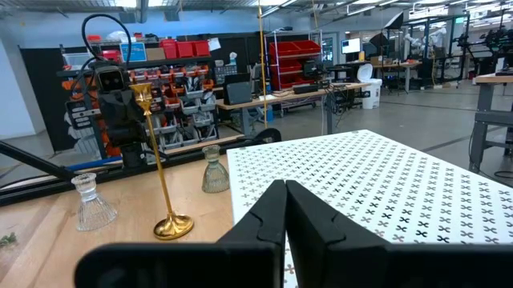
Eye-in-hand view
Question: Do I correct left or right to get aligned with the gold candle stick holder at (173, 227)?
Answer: left

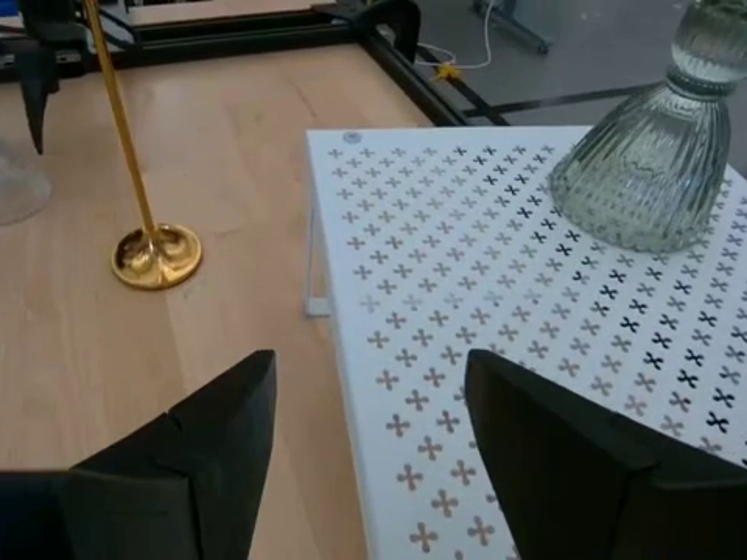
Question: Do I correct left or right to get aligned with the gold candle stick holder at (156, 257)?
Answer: left

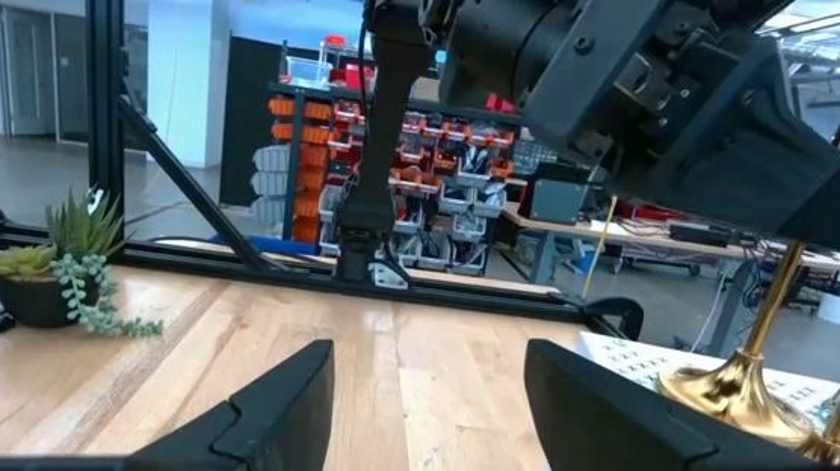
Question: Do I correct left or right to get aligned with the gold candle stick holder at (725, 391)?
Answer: right

